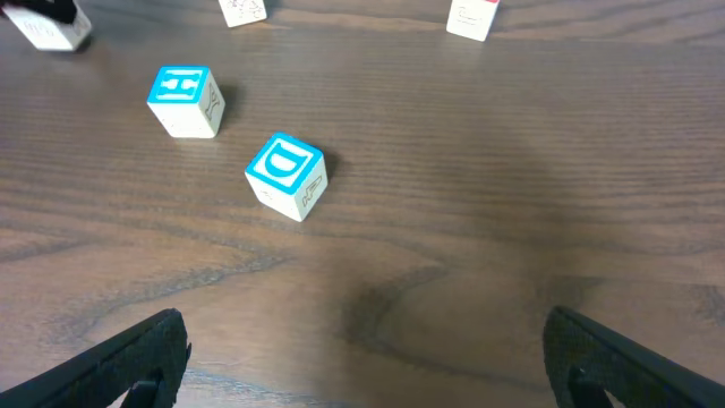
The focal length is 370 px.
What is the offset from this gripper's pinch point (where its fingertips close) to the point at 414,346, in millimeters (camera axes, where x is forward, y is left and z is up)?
(73, -25, -31)

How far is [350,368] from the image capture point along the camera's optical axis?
164 mm

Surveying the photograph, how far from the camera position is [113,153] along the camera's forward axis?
223mm

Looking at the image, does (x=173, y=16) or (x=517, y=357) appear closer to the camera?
(x=517, y=357)

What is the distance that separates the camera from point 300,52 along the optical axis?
26.1cm

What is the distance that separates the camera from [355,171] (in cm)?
21.3

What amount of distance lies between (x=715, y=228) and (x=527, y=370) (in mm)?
131

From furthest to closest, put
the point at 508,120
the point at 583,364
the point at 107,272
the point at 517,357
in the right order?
the point at 508,120 > the point at 107,272 > the point at 517,357 > the point at 583,364

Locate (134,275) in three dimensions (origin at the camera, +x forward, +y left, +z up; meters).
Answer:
(0.187, 0.115, -0.038)

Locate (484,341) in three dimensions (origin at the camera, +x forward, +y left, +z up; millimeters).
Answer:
(168, -57, -64)

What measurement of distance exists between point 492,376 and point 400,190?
0.332ft

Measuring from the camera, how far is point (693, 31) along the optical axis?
26.1cm

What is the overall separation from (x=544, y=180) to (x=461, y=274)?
76 millimetres

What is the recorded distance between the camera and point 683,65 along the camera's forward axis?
24.6 centimetres

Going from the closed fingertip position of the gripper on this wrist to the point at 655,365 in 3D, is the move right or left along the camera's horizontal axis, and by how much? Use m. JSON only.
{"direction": "right", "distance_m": 0.053}

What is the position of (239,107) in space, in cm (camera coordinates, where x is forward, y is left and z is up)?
(23.8, 7.8, 6.2)

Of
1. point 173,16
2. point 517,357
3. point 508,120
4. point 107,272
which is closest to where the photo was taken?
point 517,357

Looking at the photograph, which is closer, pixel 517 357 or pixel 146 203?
pixel 517 357

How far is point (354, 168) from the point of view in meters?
0.214

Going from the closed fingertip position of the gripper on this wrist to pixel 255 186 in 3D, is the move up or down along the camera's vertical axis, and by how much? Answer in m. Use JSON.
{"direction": "up", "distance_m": 0.043}

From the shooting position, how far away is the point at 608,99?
0.234 metres

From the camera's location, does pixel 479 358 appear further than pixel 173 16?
No

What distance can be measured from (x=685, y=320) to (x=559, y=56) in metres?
0.178

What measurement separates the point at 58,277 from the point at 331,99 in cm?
18.0

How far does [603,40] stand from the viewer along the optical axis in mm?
259

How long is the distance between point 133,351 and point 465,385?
0.443 feet

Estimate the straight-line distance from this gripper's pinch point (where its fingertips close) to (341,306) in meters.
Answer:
0.084
